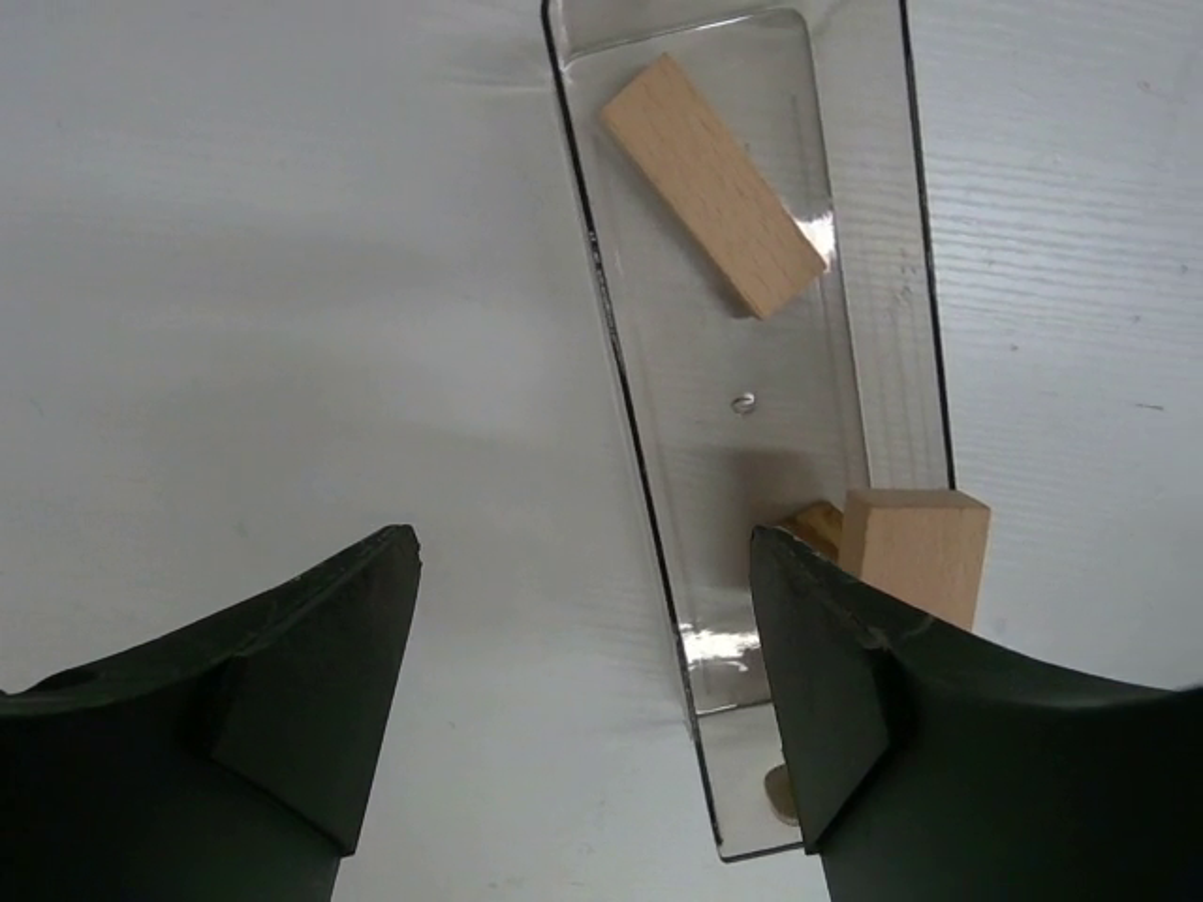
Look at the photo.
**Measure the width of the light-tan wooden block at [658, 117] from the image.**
About 26 mm.

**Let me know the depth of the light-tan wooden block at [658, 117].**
About 209 mm.

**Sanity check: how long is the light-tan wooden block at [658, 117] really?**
About 78 mm.

